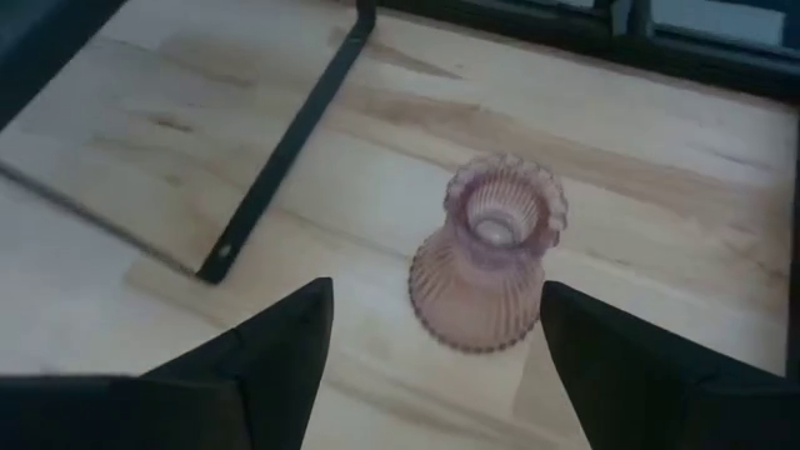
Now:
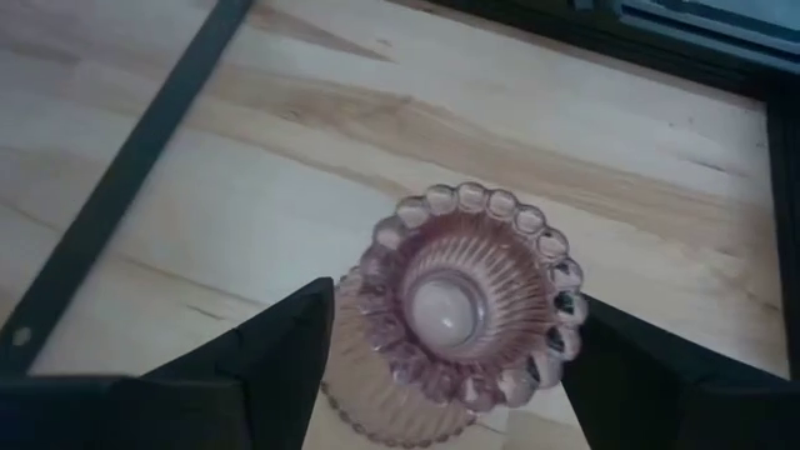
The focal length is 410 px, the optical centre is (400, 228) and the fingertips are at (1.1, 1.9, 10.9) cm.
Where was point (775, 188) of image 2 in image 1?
[796, 178]
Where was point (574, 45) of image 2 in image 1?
[617, 63]
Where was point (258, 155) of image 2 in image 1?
[368, 146]
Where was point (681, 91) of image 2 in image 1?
[714, 98]
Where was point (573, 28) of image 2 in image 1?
[614, 49]
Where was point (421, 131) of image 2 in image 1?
[487, 130]
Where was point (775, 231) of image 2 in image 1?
[791, 214]
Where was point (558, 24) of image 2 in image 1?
[601, 46]
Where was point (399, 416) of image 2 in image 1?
[469, 322]
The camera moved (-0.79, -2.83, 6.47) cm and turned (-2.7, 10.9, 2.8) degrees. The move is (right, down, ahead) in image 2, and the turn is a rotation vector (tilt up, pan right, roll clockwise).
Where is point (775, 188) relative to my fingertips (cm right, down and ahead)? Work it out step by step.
Same point in image 1: (796, 178)
Lens distortion: small
Corrected for the turn = (796, 178) rotated by (2.7, -10.9, -2.8) degrees = (667, 152)
Shift in x = 667 - 775 = -108 px
Pixels from centre = 667 - 400 = 267 px
Depth = (focal length × move right - pixels from centre × move ahead) / shift = (410 × (-0.79) - 267 × 6.47) / (-108) = (-323.9 - 1727.49) / (-108) = -2051.39 / (-108) = 19.0 cm
Right of the camera ≈ 17.6 cm
Down from the camera ≈ -1.9 cm
Offset = (right, down, depth) - fingertips = (17.6, -1.9, 19.0) - (1.1, 1.9, 10.9) = (16.5, -3.8, 8.1) cm
Between the fingers? no
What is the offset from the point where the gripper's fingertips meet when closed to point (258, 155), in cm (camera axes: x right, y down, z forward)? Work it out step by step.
Same point in image 1: (368, 146)
Lens distortion: small
Corrected for the turn = (368, 146) rotated by (2.7, -10.9, -2.8) degrees = (282, 126)
Shift in y = 126 - 155 = -29 px
Pixels from centre = 126 - 228 = -102 px
Depth = (focal length × move down - pixels from centre × move ahead) / shift = (410 × (-2.83) - (-102) × 6.47) / (-29) = (-1160.3 - (-659.94)) / (-29) = -500.36 / (-29) = 17.3 cm
Right of the camera = (x - centre x) × depth / focal length = (258 - 400) × 17.3 / 410 = -6.0 cm
Down from the camera = (y - centre y) × depth / focal length = (155 - 228) × 17.3 / 410 = -3.1 cm
Offset = (right, down, depth) - fingertips = (-6.0, -3.1, 17.3) - (1.1, 1.9, 10.9) = (-7.1, -5.0, 6.4) cm
Between the fingers? no
